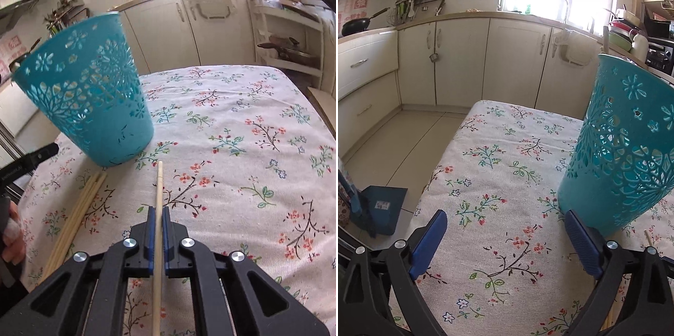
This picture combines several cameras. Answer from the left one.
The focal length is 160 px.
1. ok so the teal cut-out basket at (x=92, y=108) and the floral tablecloth at (x=249, y=160), which one is further away from the camera in this shot
The floral tablecloth.
2. dist the teal cut-out basket at (x=92, y=108) to the floral tablecloth at (x=249, y=160)?
Around 156 millimetres.
3. Checking: how far is the single wooden chopstick at (x=158, y=186) from my camera right now?
Around 149 millimetres.
4. How much distance separates the camera from point (x=282, y=136)?
Around 147 millimetres.
5. Is it the case that point (x=224, y=132) lies farther from the camera than point (x=131, y=84)? Yes or no?
Yes.
6. Please report the distance between the lens and point (x=286, y=148).
Around 137 millimetres.
7. Give me the direct distance from the single wooden chopstick at (x=158, y=186) to point (x=224, y=132).
Around 99 millimetres.
